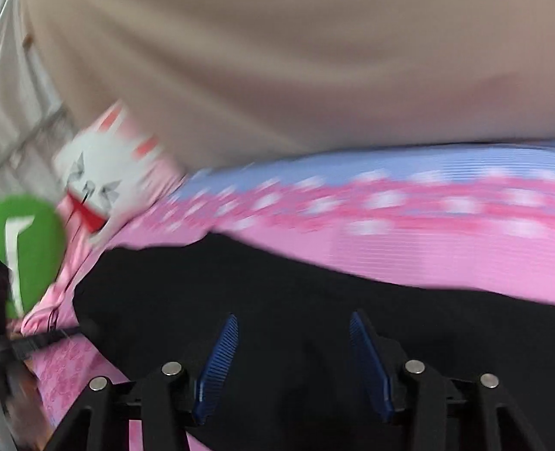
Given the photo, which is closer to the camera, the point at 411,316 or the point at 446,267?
the point at 411,316

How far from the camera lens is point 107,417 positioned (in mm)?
48

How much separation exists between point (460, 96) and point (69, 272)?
862mm

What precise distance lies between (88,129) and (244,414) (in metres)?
0.769

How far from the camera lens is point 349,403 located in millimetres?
128

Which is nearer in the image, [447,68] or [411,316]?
[411,316]

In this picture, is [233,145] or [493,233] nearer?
[493,233]

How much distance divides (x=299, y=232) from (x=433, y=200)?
152 mm

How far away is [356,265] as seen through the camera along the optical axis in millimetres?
222

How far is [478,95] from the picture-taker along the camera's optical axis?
24.1 centimetres

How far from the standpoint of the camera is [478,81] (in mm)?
223

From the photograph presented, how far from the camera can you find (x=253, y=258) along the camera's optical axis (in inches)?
10.49

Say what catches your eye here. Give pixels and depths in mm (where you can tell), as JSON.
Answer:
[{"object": "green cushion", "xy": [30, 247]}, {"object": "pants", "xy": [295, 340], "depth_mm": 177}]

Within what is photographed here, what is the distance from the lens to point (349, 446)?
106mm

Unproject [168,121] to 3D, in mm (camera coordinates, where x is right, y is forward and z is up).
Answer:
(-253, 545, 245)

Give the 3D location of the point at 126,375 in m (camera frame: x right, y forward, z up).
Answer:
(-0.160, 0.209, -0.150)

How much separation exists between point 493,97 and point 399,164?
0.177m

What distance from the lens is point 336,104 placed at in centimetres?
35.7
